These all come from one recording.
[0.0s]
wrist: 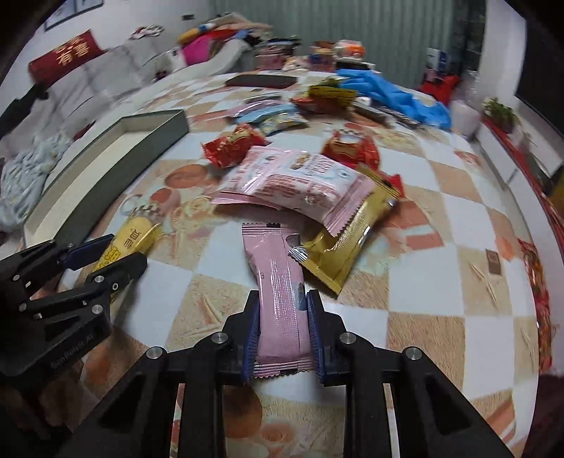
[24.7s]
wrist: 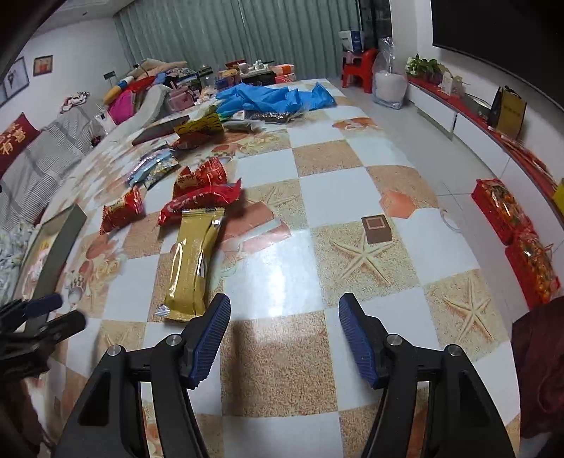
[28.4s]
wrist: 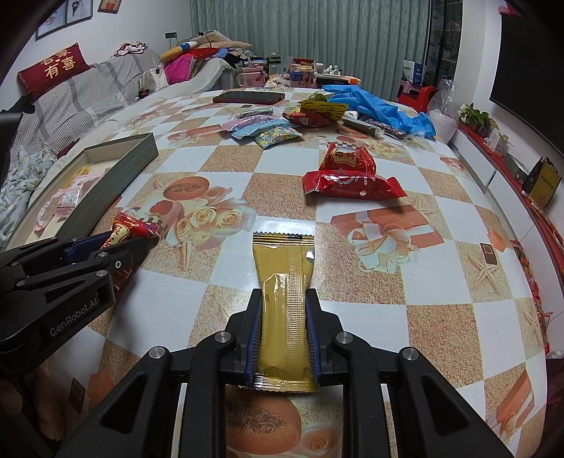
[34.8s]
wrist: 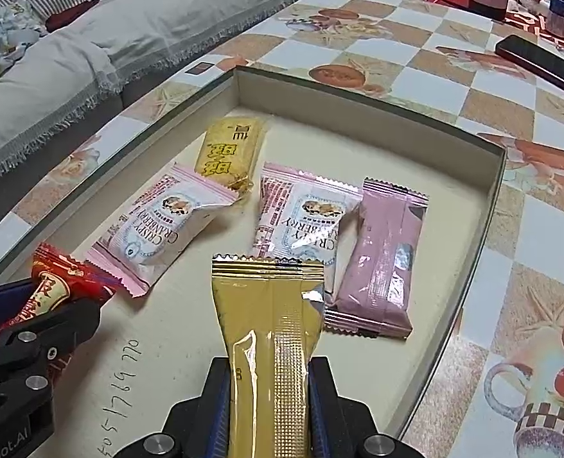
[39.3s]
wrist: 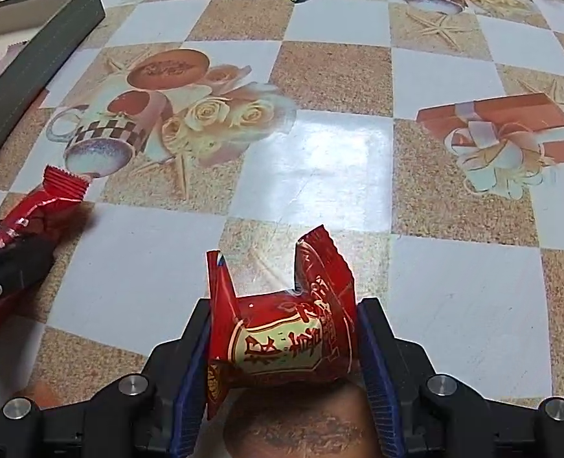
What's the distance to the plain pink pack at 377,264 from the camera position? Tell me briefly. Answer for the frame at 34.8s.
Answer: The depth is 182 millimeters.
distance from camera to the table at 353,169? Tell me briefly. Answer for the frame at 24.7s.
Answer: Close to 194 millimeters.
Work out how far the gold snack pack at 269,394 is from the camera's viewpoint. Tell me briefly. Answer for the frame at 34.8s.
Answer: It's 103 millimeters away.
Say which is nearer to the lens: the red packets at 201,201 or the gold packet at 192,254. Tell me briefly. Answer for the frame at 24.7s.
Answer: The gold packet is nearer.
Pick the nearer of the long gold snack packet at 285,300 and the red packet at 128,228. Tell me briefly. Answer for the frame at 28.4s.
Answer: The nearer one is the long gold snack packet.
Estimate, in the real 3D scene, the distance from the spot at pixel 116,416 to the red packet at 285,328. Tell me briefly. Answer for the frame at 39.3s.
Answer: Around 46 millimeters, point to point.
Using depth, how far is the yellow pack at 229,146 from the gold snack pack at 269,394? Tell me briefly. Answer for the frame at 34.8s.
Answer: The distance is about 180 millimeters.
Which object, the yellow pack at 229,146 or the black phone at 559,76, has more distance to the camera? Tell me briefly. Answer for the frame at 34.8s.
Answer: The black phone is farther.
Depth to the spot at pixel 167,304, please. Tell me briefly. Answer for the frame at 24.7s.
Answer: Its depth is about 129 millimeters.
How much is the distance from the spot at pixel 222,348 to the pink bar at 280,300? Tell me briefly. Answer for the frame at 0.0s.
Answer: roughly 45 millimeters
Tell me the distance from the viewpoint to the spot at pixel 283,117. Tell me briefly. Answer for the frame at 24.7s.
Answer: Maybe 280 millimeters.
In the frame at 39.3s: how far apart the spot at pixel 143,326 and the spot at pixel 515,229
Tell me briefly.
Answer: Somewhere around 153 millimeters.
